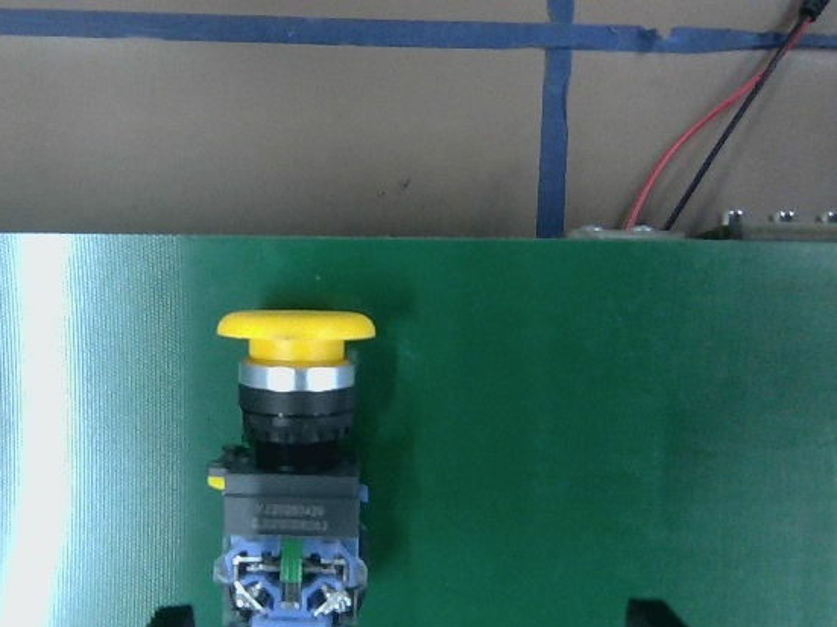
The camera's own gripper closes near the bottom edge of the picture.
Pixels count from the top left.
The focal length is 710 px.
gripper proximity winner the yellow button vs the yellow cap: the yellow button
